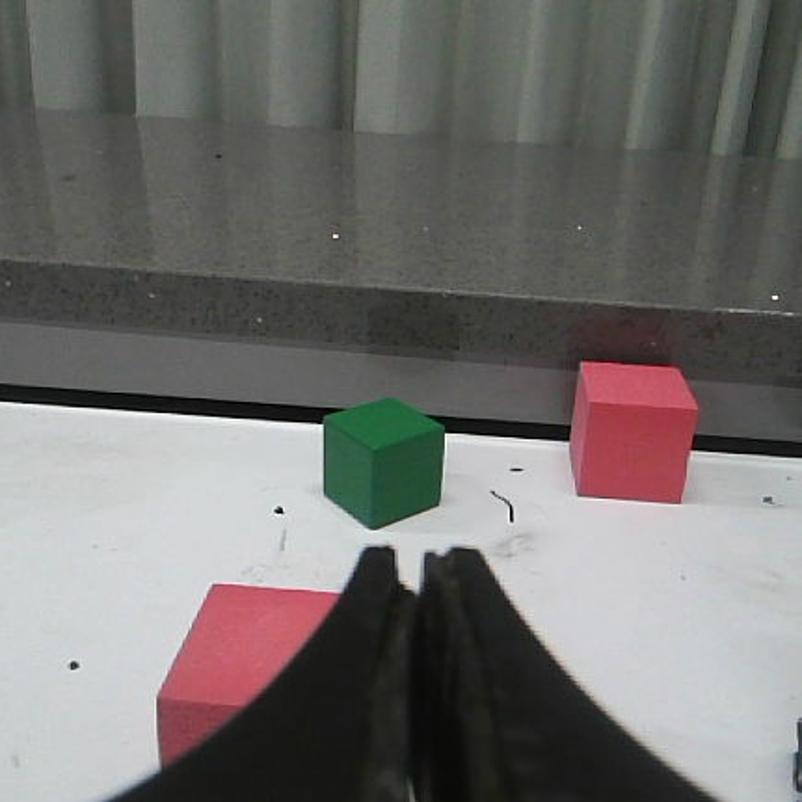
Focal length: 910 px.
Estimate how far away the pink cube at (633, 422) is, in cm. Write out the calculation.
Actual size ≈ 7.9 cm
Opposite edges: (628, 497), (638, 365)
Size in the image = √((638 − 628)² + (497 − 365)²) = 132 px
Distance from the camera = focal length × actual size / size in the image = 910 × 7.9 / 132 = 54.5 cm
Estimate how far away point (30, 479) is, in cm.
50.6
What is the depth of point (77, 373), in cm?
59.2
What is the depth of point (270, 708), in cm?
7.9
